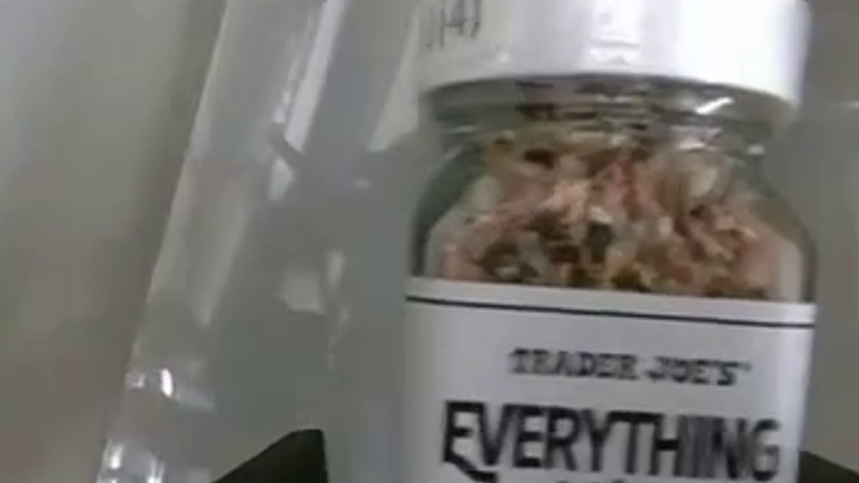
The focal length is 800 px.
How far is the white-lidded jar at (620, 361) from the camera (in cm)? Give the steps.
Real size ≈ 4.0 cm
Edges: (409, 352), (806, 369)
Size in pixels = √((806 − 409)² + (369 − 352)²) = 397 px
Depth = focal length × real size ÷ size in pixels = 800 × 4.0 ÷ 397 = 8.1 cm
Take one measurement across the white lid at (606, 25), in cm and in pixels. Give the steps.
Real size ≈ 4.0 cm
Edges: (421, 15), (806, 36)
Size in pixels = √((806 − 421)² + (36 − 15)²) = 386 px
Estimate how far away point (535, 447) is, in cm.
8.0
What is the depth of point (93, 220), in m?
0.112
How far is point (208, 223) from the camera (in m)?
0.114
